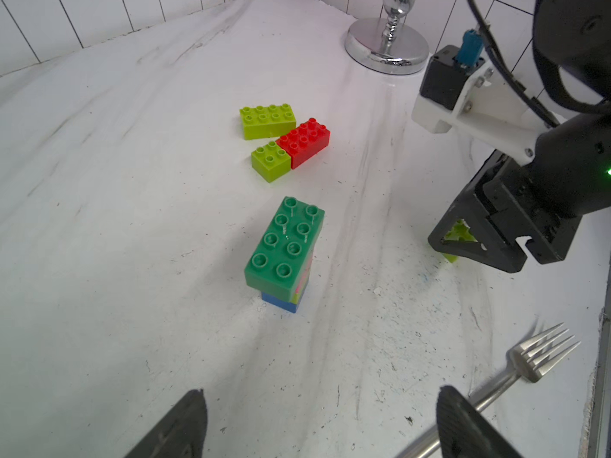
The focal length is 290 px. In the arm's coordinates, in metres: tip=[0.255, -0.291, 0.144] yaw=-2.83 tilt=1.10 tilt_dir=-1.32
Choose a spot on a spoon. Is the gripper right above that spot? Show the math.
Spoon: pixel (527, 363)
Spot straight below the gripper: (292, 431)
Offset right in the picture: about 0.192 m
Offset up in the picture: about 0.045 m
Picture right, in the arm's axes = (cos(yaw), sin(yaw)) = (cos(-2.83), sin(-2.83)) = (-0.952, -0.307)
Picture up, in the arm's axes = (-sin(yaw), cos(yaw)) = (0.307, -0.952)
Move = offset right * picture right + offset up * picture up = 0.192 * (-0.952, -0.307) + 0.045 * (0.307, -0.952) = (-0.169, -0.102) m
New position = tip + move = (0.255, -0.291) + (-0.169, -0.102) = (0.086, -0.393) m
Length of the move = sqrt((-0.169)^2 + (-0.102)^2) = 0.197 m
Lined up (within 0.02 m)? 0.197 >= 0.02, so no
